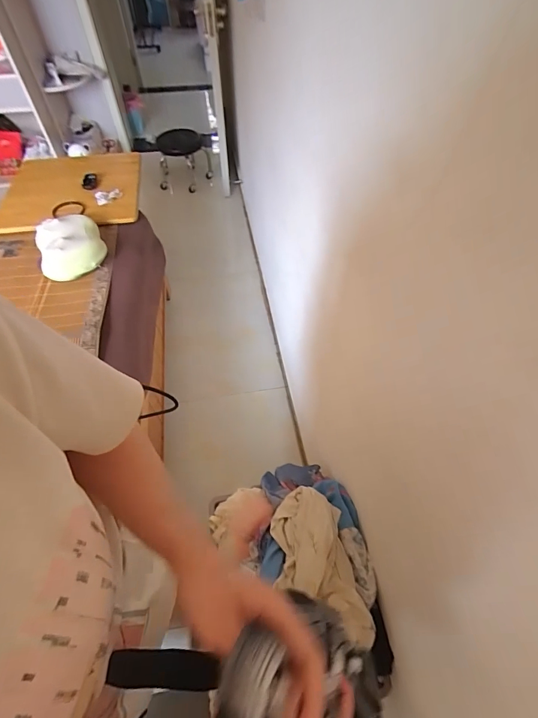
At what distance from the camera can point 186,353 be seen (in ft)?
5.935

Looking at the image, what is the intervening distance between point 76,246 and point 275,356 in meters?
0.941

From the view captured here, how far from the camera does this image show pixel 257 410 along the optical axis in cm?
159.4

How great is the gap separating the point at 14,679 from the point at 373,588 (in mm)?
769

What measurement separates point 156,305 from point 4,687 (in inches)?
57.33

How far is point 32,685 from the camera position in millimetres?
188

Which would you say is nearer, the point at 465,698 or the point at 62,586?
the point at 62,586

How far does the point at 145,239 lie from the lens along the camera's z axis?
1.509 metres

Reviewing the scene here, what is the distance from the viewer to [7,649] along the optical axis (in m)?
0.181

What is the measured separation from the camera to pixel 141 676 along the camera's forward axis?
1.108 ft

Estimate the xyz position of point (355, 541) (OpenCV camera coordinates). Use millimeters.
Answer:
(203, 427, 826)

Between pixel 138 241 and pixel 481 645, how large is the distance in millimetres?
1666

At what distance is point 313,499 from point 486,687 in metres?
0.461

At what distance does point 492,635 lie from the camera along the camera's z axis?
74.1cm

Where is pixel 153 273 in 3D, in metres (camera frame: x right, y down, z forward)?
(-0.501, -0.371, 1.533)

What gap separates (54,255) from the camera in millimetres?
1209

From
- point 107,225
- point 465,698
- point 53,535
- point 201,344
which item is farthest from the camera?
point 201,344

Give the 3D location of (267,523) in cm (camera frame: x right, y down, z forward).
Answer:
(-0.4, 41.2, 88.3)

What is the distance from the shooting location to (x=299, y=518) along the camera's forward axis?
2.793 feet

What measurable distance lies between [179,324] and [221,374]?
56.2 centimetres

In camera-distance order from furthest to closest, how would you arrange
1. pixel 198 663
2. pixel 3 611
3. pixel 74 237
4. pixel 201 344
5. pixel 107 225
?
pixel 201 344 > pixel 107 225 > pixel 74 237 > pixel 198 663 > pixel 3 611

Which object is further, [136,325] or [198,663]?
[136,325]

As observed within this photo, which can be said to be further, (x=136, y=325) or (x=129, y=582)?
(x=136, y=325)
